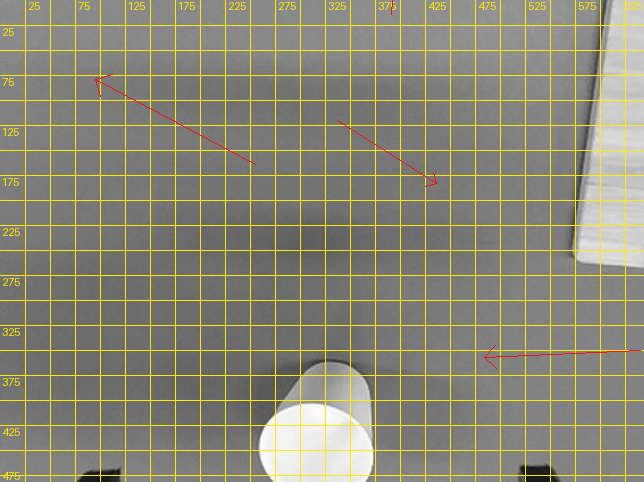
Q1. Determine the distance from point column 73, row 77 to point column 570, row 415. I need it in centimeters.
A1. 44.0 cm

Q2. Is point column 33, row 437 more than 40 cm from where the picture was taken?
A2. yes

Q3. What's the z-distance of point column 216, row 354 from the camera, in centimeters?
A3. 53.0 cm

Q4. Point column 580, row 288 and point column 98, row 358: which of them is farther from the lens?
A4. point column 98, row 358

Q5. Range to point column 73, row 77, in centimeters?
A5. 48.5 cm

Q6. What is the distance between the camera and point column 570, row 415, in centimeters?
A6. 49.6 cm

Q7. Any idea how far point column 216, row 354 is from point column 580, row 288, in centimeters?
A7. 27.9 cm

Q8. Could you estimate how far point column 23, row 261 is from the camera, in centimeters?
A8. 53.3 cm

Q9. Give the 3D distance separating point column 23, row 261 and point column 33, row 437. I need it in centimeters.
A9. 15.8 cm

